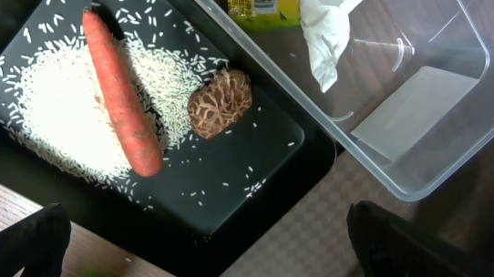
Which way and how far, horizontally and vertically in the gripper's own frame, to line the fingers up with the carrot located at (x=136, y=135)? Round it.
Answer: left 0.06m / down 0.04m
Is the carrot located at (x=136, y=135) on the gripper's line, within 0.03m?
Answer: nope
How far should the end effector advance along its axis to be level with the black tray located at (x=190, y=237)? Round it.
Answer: about 0.15m
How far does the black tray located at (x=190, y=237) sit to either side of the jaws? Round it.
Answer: left 0.02m
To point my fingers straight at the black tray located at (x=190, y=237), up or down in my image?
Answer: down
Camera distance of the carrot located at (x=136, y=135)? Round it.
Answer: about 0.23m
